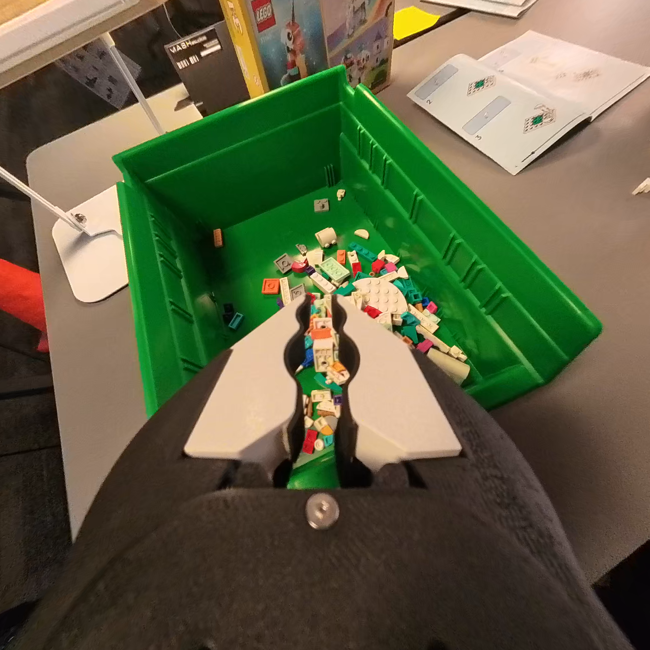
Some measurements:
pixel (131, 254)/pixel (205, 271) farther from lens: pixel (205, 271)
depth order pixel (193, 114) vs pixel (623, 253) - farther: pixel (193, 114)
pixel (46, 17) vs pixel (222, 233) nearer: pixel (46, 17)
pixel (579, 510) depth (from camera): 17.9 cm
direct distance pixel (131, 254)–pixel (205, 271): 11.3 cm
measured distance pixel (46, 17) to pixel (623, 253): 48.2 cm
